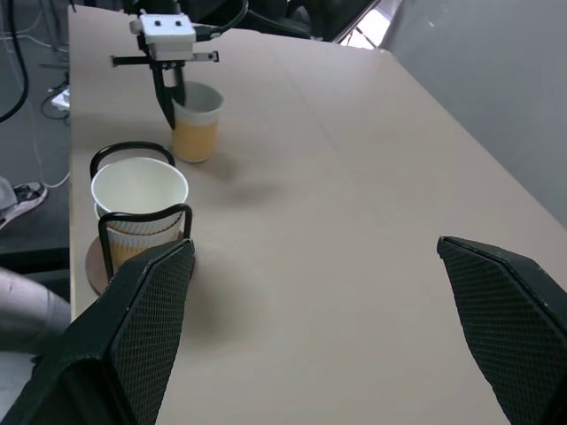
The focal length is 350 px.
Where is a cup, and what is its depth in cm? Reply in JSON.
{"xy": [196, 130], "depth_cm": 42.9}
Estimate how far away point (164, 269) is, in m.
0.08
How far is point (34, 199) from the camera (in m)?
1.20
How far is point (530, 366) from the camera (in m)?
0.07
